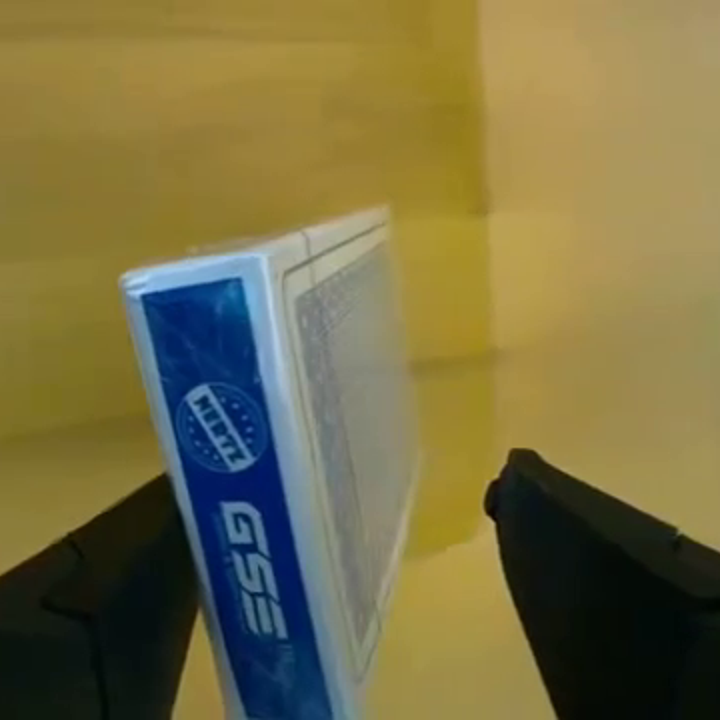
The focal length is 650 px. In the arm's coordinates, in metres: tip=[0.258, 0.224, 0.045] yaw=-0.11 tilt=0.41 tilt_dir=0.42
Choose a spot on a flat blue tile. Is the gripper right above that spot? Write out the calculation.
Flat blue tile: at (277, 503)
Where the gripper would land: (254, 413)
Error right in the image ≈ -0.022 m (as if seen from straight overhead; perspective puts the point's pixel right of the landing spot)
Error up in the image ≈ 0.008 m (as if seen from straight overhead; perspective puts the point's pixel below the landing spot)
Image right, in the arm's axes = (cos(yaw), sin(yaw)) = (cos(-0.11), sin(-0.11)) = (0.994, -0.110)
Image up, in the arm's axes = (-sin(yaw), cos(yaw)) = (0.110, 0.994)
Move = error right · image right + error up · image up = -0.022 · (0.994, -0.110) + 0.008 · (0.110, 0.994) = (-0.021, 0.010) m
Goal = tip + move = (0.258, 0.224) + (-0.021, 0.010) = (0.237, 0.234) m
Length of the move = √((-0.021)² + 0.010²) = 0.023 m
Lined up (within 0.02 m)? 0.023 ≥ 0.02, so no
